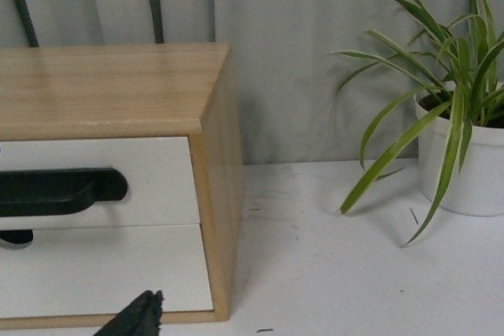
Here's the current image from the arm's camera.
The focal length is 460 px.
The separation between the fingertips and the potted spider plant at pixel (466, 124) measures 17.6 inches.
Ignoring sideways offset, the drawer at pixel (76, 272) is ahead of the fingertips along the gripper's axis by 9.1 inches.
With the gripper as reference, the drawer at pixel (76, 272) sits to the left.
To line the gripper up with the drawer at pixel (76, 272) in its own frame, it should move 7.7 inches left and 7.4 inches down.
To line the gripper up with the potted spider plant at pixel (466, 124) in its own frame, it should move 7.2 inches right and 4.5 inches down.
